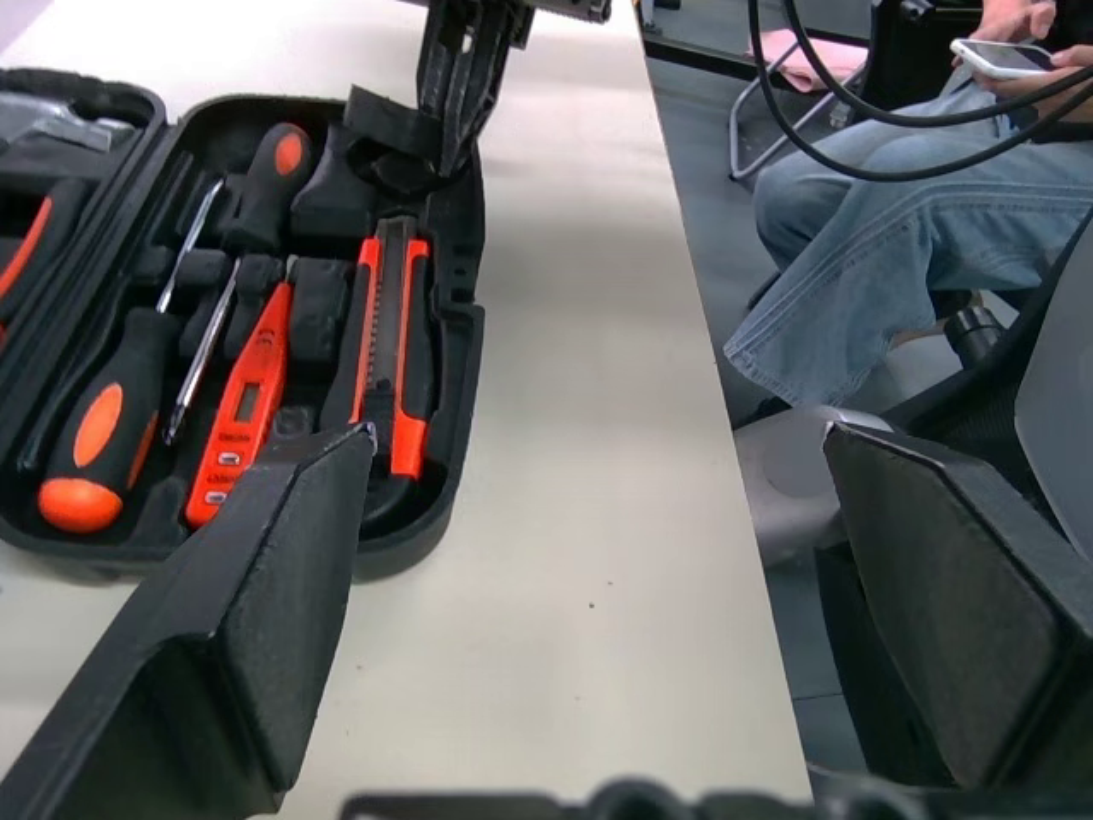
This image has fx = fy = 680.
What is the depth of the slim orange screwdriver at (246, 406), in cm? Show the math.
Real size ≈ 1.7 cm
Edges: (222, 397), (272, 416)
Size in pixels = √((272 − 222)² + (416 − 397)²) = 53 px
Depth = focal length × real size ÷ size in pixels = 680 × 1.7 ÷ 53 = 21.8 cm
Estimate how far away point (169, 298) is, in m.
0.253
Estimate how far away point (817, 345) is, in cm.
86.2
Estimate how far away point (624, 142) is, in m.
0.386
